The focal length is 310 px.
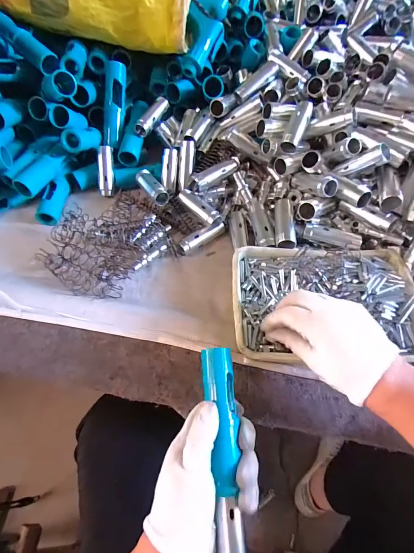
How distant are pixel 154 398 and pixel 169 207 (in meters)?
0.26

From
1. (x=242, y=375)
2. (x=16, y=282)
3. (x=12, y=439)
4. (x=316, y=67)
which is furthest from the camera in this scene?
(x=12, y=439)

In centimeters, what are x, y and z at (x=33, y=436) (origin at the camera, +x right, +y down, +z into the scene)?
(-59.5, 54.7, 106.2)

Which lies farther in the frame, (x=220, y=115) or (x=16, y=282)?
(x=220, y=115)

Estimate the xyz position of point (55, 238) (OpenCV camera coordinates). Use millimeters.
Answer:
(-199, -50, 408)

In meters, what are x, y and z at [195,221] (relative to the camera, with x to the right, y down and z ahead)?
(-0.017, -0.078, 0.442)

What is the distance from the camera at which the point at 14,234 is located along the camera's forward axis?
430mm

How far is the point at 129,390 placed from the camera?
343 mm

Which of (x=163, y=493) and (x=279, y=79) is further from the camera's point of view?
(x=279, y=79)

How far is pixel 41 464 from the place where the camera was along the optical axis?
3.493ft

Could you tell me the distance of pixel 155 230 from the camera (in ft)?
1.39

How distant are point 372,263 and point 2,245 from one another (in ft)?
1.57

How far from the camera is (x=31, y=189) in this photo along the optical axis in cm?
41.4

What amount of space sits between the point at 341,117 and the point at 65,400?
1.20 metres

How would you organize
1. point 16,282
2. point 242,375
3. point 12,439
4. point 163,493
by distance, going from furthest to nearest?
point 12,439 > point 16,282 > point 242,375 > point 163,493

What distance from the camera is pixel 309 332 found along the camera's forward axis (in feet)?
0.90

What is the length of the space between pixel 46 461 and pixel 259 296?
1.13 meters

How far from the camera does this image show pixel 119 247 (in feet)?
1.31

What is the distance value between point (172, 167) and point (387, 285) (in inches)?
12.65

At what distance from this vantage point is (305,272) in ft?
1.20

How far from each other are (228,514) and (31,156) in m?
0.49

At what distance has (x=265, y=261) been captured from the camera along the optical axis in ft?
1.26

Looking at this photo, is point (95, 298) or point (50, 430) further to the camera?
point (50, 430)
